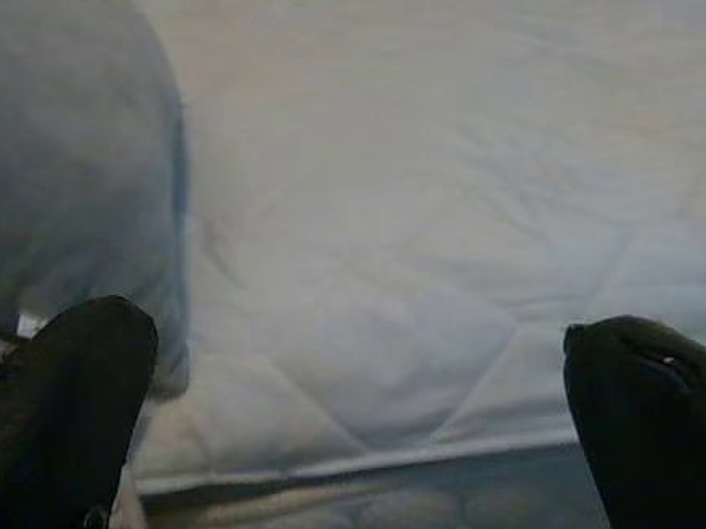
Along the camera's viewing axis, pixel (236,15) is 87.0 cm out.
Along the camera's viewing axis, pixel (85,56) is 35.7 cm out.
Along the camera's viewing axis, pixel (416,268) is 46.6 cm out.
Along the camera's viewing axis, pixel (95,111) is 34.0 cm out.
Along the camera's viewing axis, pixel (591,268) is 46.8 cm out.
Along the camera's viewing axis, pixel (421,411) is 41.1 cm out.
